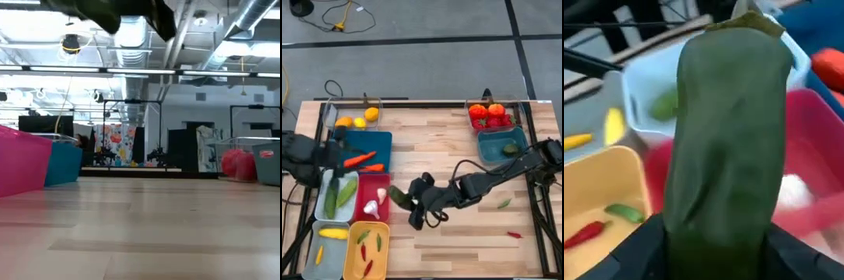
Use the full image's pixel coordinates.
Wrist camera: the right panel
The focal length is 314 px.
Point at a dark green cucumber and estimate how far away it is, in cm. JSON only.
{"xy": [727, 165], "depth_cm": 8.5}
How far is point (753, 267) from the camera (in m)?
0.088
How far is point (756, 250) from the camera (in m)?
0.087
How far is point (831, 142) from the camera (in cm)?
30.3
